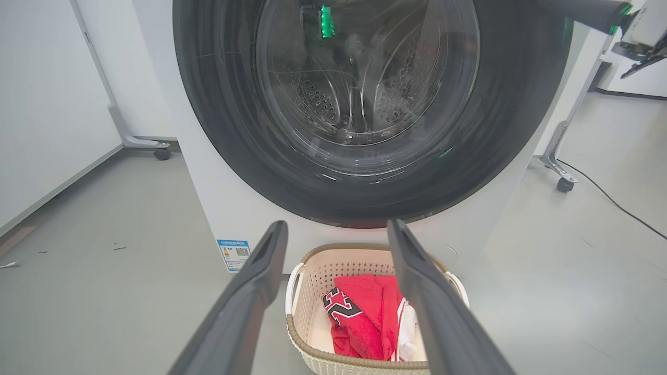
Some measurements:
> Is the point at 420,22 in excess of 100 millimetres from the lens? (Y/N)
Y
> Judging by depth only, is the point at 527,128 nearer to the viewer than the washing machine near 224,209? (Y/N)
Y
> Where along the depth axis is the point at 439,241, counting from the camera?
504 millimetres
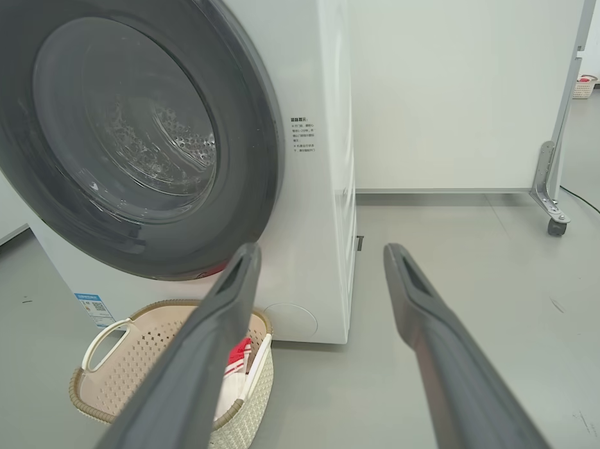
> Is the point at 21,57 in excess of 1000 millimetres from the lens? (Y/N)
N
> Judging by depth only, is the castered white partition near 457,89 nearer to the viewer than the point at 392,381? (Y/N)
N
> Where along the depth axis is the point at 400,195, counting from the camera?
1194 millimetres
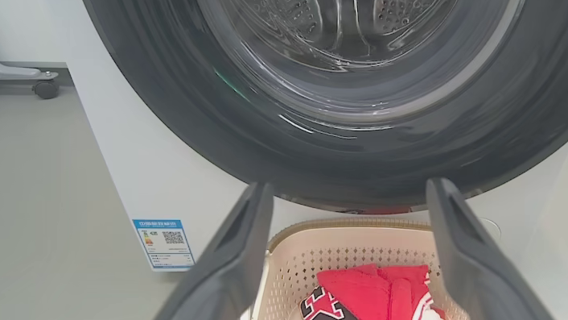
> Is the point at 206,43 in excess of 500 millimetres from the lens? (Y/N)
N
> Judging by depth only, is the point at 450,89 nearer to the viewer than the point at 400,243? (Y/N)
Y
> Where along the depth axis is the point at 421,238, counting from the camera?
480 millimetres
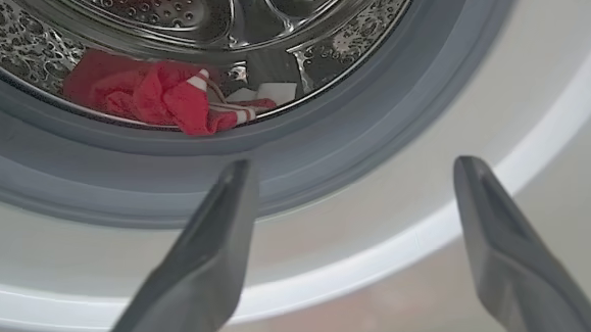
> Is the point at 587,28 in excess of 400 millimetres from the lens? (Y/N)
N
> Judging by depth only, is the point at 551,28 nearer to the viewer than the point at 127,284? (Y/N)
Y
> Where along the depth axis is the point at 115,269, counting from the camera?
306 millimetres
